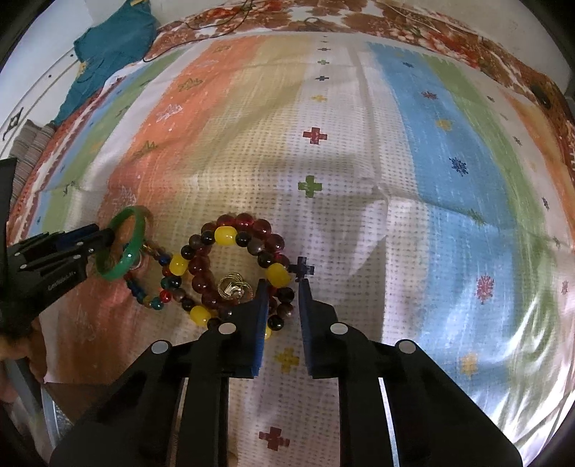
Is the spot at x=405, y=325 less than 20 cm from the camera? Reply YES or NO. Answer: YES.
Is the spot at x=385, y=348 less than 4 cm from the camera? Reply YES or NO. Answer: NO.
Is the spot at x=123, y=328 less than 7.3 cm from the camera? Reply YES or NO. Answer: NO.
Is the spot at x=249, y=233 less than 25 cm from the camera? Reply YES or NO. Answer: YES.
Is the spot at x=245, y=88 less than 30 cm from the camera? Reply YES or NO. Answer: YES.
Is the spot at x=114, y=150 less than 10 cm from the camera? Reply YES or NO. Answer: NO.
